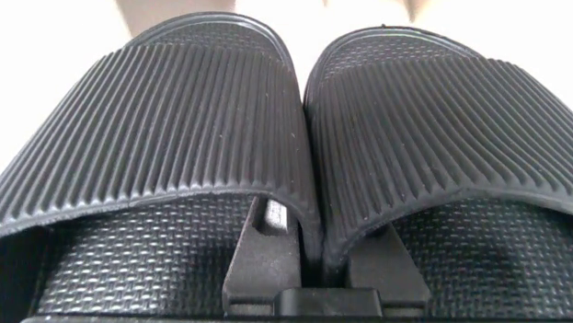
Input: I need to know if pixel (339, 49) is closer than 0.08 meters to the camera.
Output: No
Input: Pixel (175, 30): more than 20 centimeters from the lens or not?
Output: No
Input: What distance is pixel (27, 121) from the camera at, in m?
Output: 0.329 meters
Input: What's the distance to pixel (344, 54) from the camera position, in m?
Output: 0.147 meters
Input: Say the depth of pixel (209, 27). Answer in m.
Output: 0.151 meters
